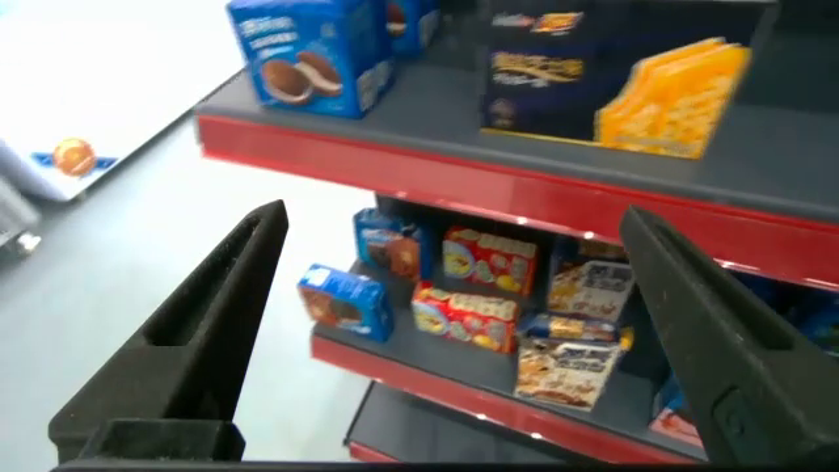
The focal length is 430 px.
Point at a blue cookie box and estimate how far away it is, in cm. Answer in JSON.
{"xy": [333, 28], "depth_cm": 31.1}
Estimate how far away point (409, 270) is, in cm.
71.3
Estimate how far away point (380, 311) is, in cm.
62.3
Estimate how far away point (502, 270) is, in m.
0.664
